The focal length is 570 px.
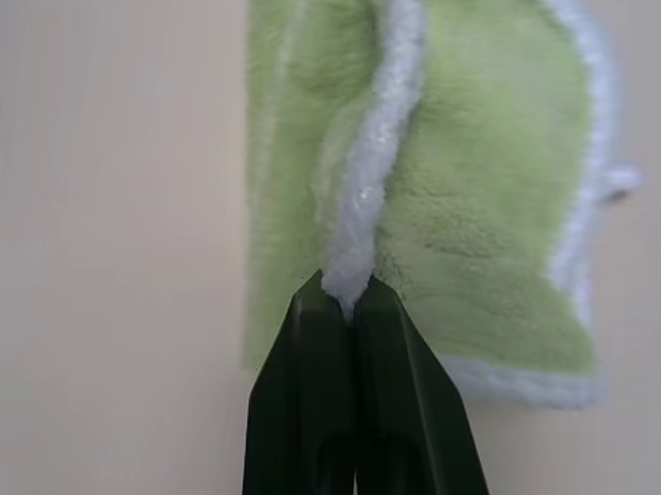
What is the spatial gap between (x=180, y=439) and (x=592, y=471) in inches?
6.62

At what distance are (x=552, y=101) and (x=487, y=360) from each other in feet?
0.271

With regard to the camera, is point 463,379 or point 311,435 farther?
point 463,379

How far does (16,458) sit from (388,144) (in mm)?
210

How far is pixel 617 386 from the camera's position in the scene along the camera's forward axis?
22.7 centimetres

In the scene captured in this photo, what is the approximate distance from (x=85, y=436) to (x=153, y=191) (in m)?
0.107

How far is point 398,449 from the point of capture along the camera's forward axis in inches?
3.23

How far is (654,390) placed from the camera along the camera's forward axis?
0.745 ft

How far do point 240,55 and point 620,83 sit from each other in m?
0.138

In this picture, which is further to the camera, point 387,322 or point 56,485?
point 56,485

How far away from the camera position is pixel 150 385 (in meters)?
0.226

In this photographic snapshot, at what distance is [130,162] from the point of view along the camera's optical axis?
0.213m

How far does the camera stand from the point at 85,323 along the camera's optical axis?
221 millimetres

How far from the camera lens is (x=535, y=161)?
0.177 metres

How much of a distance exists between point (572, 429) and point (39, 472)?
22.1 centimetres

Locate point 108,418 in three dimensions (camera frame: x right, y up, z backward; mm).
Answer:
(-92, -71, -227)

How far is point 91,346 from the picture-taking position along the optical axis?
223 mm

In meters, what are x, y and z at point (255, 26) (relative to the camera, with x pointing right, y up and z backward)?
(-0.028, 0.081, -0.207)

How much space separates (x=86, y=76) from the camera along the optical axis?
0.684 feet

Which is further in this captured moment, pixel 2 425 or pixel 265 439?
pixel 2 425

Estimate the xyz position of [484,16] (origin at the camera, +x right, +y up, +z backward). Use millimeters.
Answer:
(48, 72, -180)
